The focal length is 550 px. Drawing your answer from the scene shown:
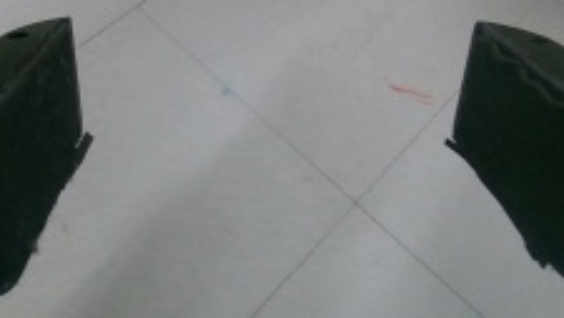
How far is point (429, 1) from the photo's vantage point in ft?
0.619

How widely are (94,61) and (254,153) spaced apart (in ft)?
0.187

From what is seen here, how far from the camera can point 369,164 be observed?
161 millimetres

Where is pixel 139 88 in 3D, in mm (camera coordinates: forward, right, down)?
(159, -43, -21)

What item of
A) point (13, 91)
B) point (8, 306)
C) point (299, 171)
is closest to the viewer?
point (13, 91)

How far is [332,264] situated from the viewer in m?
0.147

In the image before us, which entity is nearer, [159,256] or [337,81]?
[159,256]

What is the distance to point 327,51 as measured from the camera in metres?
0.174

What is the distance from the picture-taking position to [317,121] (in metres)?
0.164

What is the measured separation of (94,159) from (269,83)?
5.7 cm

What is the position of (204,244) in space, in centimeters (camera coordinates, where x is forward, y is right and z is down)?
(14.4, -2.1, 2.2)

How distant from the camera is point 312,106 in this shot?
0.166m

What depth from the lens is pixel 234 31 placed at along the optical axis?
172 millimetres

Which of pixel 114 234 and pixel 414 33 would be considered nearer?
pixel 114 234

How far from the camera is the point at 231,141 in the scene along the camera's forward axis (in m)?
0.157

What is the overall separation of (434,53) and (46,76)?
0.129m

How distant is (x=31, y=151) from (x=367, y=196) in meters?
0.096

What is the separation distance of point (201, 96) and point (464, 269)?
87 millimetres

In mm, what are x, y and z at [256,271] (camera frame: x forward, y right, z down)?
(143, -7, 29)

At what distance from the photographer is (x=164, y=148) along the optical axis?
0.153m

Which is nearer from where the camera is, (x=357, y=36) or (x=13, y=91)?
(x=13, y=91)

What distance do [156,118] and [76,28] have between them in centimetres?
4.1

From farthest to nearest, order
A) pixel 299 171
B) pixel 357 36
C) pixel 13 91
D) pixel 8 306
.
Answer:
pixel 357 36
pixel 299 171
pixel 8 306
pixel 13 91
